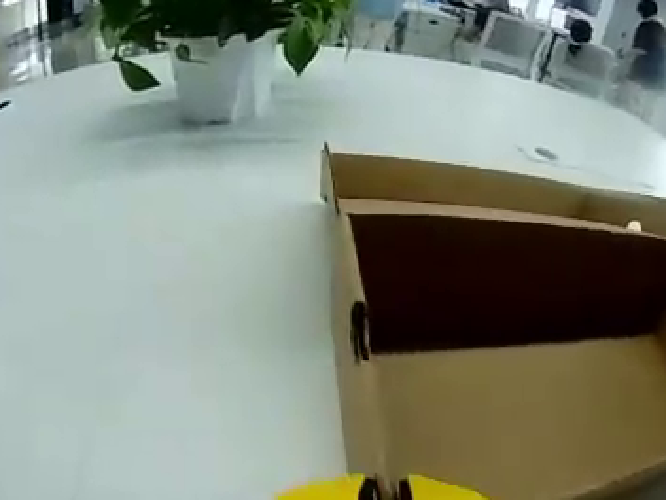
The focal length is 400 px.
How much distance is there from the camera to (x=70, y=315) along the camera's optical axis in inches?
10.02

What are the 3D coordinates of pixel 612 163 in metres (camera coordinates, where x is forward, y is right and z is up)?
(0.580, 0.493, 0.171)

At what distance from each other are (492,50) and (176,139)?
2509 mm

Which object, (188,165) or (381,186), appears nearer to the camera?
(381,186)

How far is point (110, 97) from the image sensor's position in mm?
634

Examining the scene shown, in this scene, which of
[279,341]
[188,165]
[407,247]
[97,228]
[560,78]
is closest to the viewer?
[407,247]

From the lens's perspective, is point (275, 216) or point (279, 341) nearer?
point (279, 341)

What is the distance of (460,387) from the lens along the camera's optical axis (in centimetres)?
21.3

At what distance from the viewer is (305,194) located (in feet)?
1.270

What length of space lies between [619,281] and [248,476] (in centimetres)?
27.3

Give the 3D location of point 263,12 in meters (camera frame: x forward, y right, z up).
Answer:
(0.403, -0.089, 0.278)

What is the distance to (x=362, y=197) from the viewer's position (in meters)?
0.359

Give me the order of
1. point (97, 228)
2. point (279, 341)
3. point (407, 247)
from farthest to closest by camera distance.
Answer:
1. point (97, 228)
2. point (279, 341)
3. point (407, 247)

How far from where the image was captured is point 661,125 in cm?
295.4

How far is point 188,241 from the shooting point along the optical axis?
32.5 centimetres

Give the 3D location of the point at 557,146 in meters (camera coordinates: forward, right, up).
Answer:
(0.584, 0.371, 0.185)

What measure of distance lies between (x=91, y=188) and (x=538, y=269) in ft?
1.449

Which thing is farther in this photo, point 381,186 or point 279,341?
point 381,186

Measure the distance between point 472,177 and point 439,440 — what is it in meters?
0.256

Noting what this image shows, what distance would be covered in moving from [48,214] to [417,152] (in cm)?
44.2

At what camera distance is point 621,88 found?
267.0cm

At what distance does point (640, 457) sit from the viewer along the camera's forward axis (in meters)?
0.167

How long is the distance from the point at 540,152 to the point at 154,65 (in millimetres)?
833
